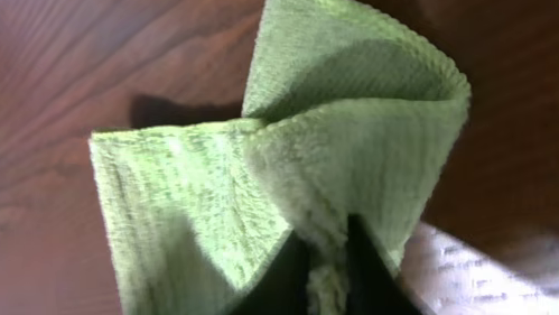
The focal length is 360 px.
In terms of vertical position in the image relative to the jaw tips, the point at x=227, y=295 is further down.
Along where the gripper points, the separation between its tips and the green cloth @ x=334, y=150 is 0.7 centimetres.
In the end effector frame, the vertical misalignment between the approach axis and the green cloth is 2.4 centimetres up.
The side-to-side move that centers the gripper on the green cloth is 0.2 centimetres to the right.
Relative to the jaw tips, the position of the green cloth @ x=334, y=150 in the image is higher.
